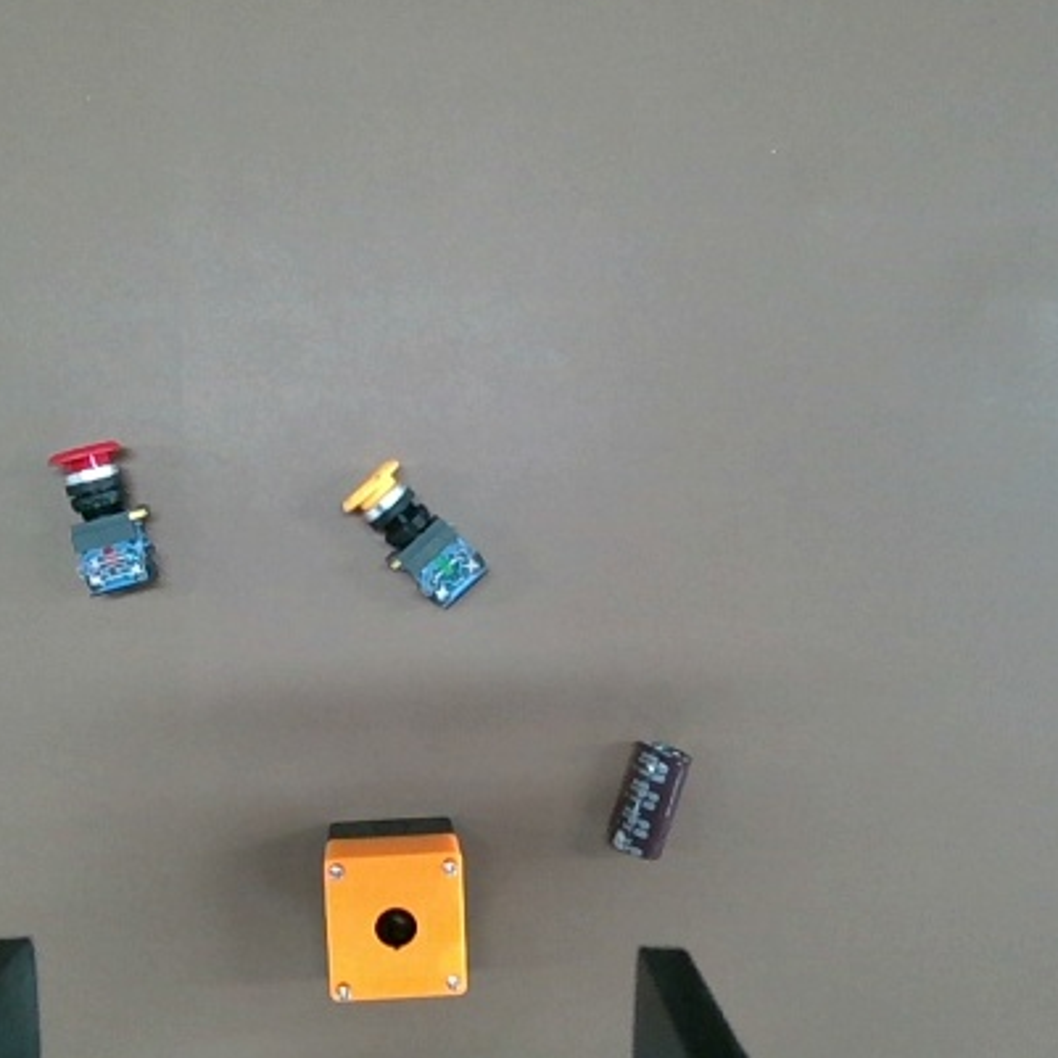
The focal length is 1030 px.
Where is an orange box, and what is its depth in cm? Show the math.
Location: (391, 871)
Edge pixels: (391, 822), (399, 999)
Span in the image = √((399 − 391)² + (999 − 822)²) = 177 px
True span ≈ 9.2 cm
Distance = focal length × true span / span in the image = 1030 × 9.2 / 177 = 53.5 cm
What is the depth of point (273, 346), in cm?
55.7
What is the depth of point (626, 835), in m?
0.576
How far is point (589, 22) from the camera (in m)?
0.546
